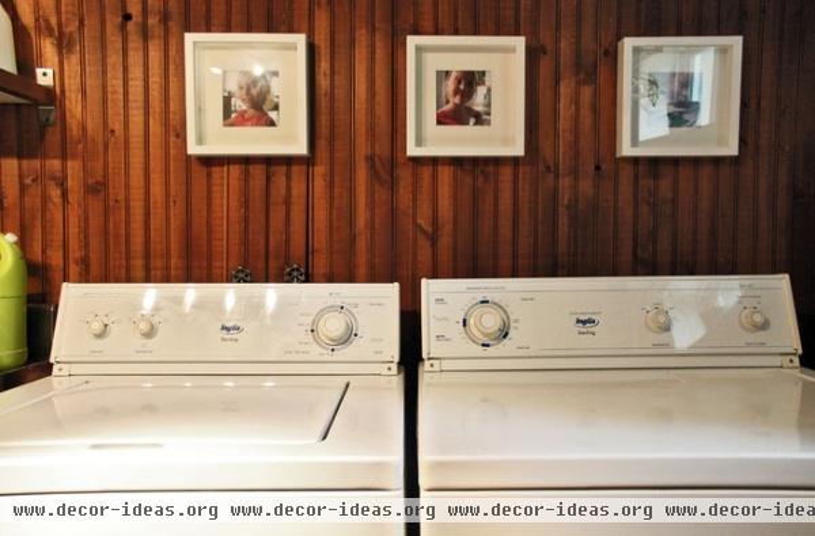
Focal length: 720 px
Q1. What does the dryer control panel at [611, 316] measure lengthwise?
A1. 71 cm

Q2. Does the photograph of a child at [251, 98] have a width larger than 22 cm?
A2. No

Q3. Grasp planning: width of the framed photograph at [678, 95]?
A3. 27 cm

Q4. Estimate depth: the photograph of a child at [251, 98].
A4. 151 cm

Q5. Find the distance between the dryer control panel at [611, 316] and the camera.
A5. 138 cm

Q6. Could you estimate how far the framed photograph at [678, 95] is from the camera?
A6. 151 cm

